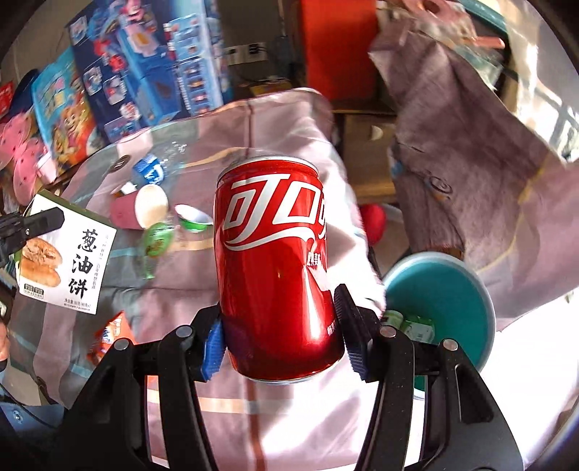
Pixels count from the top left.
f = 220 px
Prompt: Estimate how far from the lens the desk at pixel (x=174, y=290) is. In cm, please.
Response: Maybe 24 centimetres.

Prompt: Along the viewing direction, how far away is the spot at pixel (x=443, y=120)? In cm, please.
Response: I'd say 37 centimetres.

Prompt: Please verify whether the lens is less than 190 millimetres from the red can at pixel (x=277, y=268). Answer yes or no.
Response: yes

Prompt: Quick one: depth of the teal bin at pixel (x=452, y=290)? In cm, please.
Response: Maybe 32 centimetres.

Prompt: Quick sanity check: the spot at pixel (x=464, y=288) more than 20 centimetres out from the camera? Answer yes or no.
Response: yes

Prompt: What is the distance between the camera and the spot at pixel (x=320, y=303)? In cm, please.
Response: 8 centimetres, roughly.

